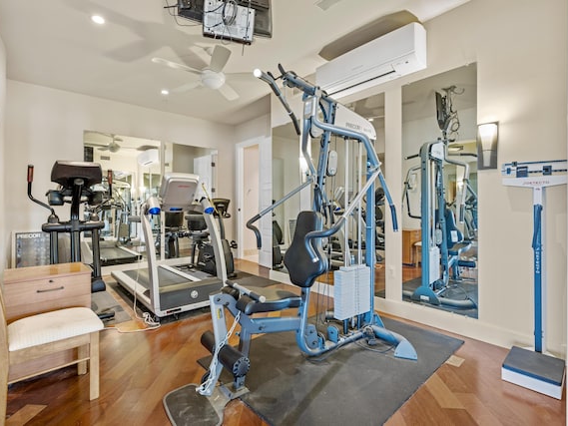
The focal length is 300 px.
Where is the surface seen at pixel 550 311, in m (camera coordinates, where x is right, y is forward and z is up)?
(2.06, 2.41, -0.77)

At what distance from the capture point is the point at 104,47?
3.47m

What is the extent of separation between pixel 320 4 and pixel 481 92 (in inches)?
65.8

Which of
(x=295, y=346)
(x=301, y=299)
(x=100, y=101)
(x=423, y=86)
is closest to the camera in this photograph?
(x=301, y=299)

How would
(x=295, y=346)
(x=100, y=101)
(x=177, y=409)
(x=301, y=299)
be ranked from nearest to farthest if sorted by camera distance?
(x=177, y=409) → (x=301, y=299) → (x=295, y=346) → (x=100, y=101)

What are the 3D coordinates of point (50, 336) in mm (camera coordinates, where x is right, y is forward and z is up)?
(-1332, 1670, -706)

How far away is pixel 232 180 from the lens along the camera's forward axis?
6957 millimetres

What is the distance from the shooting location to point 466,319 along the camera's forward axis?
290cm

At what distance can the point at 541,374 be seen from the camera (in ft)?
6.61

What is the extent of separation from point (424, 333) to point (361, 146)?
1.93 meters

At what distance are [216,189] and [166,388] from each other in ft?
16.4

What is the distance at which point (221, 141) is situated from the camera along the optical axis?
6804mm

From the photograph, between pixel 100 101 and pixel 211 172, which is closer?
pixel 100 101

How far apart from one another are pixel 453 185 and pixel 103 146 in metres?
5.26

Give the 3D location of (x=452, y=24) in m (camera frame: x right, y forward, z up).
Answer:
(1.62, 2.97, 1.82)

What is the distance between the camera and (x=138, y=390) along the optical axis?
6.37 ft

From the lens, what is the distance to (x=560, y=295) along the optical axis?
2.38 m

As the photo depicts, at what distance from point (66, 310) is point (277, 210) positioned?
3.56 m

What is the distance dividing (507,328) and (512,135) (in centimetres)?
165

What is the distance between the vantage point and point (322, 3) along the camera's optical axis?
2797mm

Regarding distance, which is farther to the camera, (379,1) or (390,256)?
(390,256)

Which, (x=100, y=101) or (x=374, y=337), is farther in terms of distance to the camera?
(x=100, y=101)

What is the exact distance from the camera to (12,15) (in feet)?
9.41
